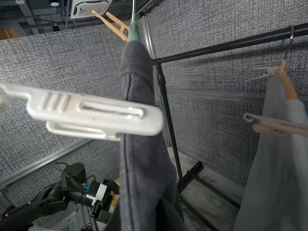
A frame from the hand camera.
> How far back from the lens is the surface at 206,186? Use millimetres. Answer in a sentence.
The camera is separated from the surface at 206,186 by 781 millimetres.
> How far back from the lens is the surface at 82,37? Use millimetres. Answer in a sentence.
The camera is separated from the surface at 82,37 by 646 millimetres.
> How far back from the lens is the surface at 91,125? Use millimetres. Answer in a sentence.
The camera is separated from the surface at 91,125 by 62 millimetres.
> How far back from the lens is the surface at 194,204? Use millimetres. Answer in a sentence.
The camera is separated from the surface at 194,204 by 716 millimetres.
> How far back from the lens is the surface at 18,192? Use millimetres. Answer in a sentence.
The camera is separated from the surface at 18,192 by 591 millimetres.
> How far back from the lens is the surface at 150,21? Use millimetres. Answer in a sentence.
The camera is separated from the surface at 150,21 by 815 millimetres.
